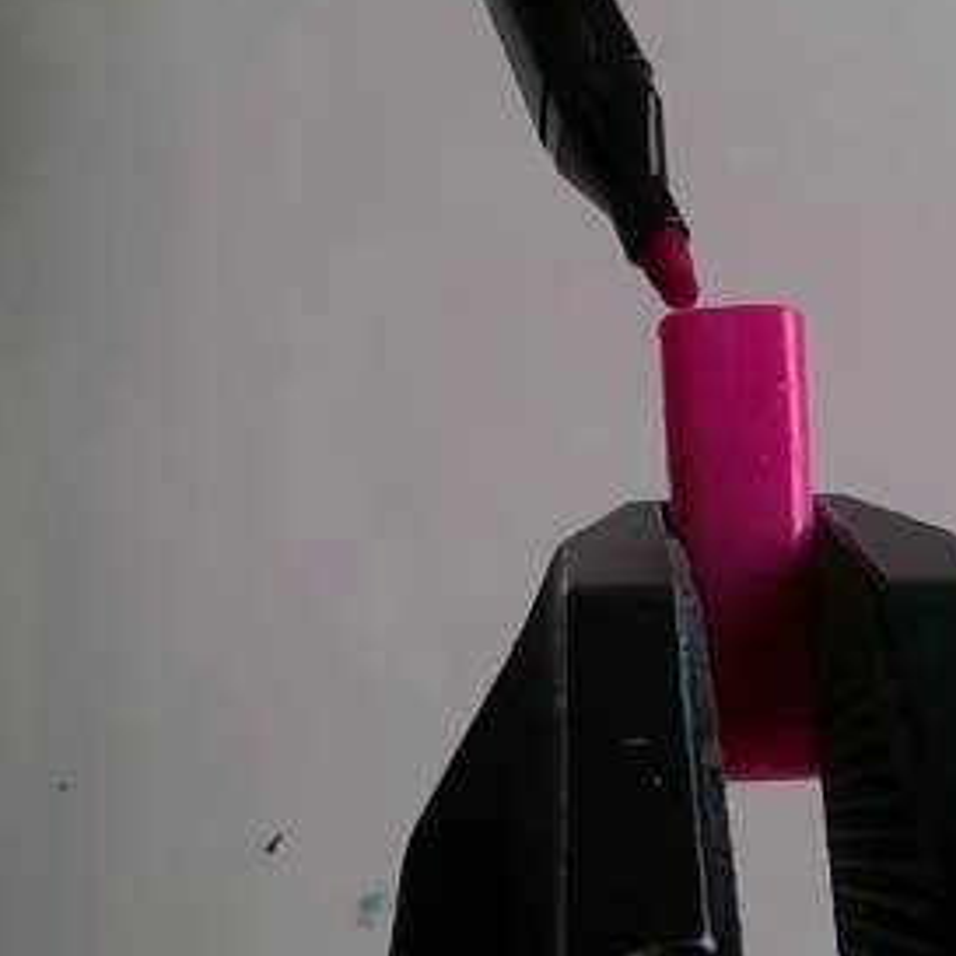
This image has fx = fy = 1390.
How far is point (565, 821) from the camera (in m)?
0.07
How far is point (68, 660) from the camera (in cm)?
16.6
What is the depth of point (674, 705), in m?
0.07
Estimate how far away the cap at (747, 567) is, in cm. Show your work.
Physical span ≈ 3.3 cm
Edges: (730, 305), (762, 777)
Span in pixels = sqrt((762 - 730)^2 + (777 - 305)^2) = 473 px
Distance from the camera = focal length * physical span / span in pixels = 1390 * 3.3 / 473 = 9.7 cm
